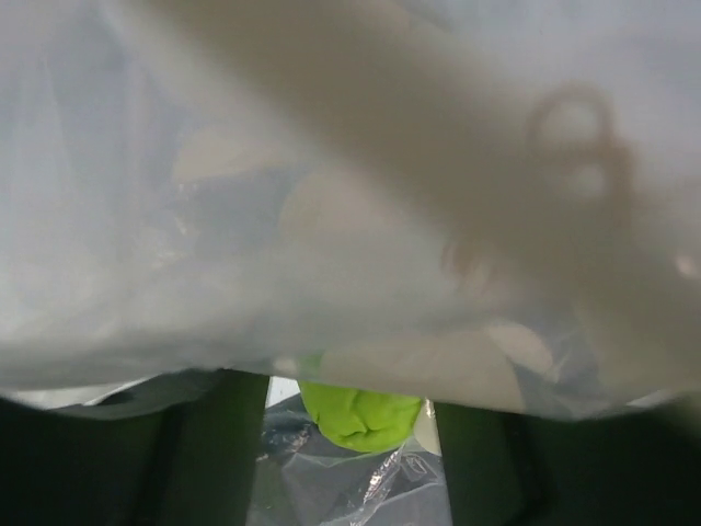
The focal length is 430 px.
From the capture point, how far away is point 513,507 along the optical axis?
2.85 inches

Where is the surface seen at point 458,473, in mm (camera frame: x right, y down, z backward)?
(26, 52, -103)

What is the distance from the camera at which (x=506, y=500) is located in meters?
0.073

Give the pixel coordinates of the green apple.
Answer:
[362,413]

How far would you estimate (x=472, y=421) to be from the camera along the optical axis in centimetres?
9.1

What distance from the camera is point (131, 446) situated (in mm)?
53

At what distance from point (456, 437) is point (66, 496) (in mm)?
84

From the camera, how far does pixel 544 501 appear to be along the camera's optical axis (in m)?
0.063

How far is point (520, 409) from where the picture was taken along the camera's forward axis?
0.222 feet

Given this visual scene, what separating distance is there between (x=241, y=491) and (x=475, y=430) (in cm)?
6.0

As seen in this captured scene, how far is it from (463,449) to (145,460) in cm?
7.0

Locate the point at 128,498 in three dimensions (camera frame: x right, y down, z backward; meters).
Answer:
(-0.031, 0.033, -0.058)

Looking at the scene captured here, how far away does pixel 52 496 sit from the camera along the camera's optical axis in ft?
0.146

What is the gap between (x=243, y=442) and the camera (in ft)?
0.351

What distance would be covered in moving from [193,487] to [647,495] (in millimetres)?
67
